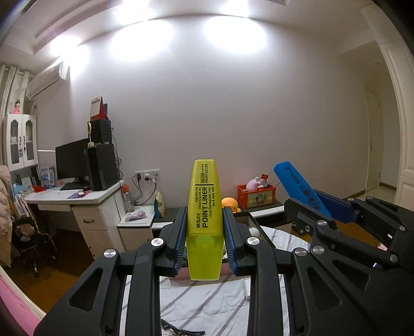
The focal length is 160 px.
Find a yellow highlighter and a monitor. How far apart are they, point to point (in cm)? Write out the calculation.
Yellow highlighter: at (204, 206), depth ≈ 11.2 cm
Monitor: at (72, 160), depth ≈ 117.8 cm
Offset across the image ≈ 128.9 cm
Depth offset = 117.8 − 11.2 = 106.6 cm
Total distance = √(offset across the image² + depth offset²) = √(128.9² + 106.6²) = 167.3 cm
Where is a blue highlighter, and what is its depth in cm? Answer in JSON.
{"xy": [300, 188], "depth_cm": 12.2}
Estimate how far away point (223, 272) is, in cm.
33.2
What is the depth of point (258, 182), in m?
1.365
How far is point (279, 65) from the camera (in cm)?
136.9
